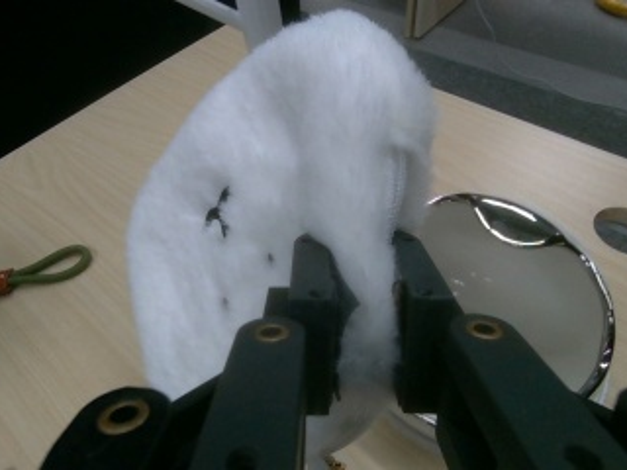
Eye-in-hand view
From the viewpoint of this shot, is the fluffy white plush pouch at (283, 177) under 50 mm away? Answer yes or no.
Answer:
no
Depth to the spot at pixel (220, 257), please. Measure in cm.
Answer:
around 12.2 cm
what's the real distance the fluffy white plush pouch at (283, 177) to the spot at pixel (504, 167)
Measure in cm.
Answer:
around 34.2 cm
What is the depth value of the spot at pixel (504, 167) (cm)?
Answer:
around 39.2 cm
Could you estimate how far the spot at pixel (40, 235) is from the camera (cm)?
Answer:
around 38.7 cm
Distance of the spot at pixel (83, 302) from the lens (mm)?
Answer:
around 340 mm
